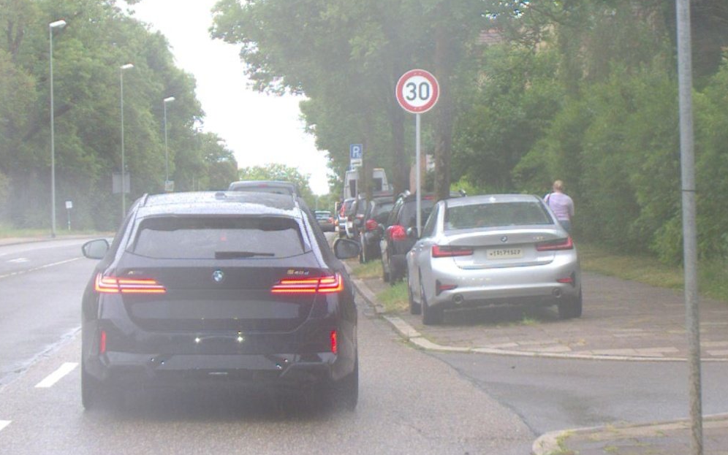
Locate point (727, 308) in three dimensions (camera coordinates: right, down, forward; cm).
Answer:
(393, 87, 2738)

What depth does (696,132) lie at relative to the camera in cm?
3957

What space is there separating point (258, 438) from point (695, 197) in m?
24.6

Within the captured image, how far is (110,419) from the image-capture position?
15.8 meters

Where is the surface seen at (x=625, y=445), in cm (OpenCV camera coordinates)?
(139, 115, 1345)

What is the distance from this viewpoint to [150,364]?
15.9 metres

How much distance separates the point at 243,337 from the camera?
52.2 ft

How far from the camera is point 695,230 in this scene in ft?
127

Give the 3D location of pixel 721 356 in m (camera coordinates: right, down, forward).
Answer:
(3.18, 1.14, 22.51)

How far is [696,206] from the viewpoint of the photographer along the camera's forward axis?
1590 inches

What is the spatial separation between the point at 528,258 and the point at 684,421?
1306 centimetres

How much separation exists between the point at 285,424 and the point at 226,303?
0.85 m

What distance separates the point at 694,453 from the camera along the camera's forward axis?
12.8 meters

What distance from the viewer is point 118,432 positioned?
613 inches

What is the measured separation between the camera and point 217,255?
1595 centimetres

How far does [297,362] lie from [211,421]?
66cm

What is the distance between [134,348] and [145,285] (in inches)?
16.2

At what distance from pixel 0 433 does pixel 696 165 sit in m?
25.6
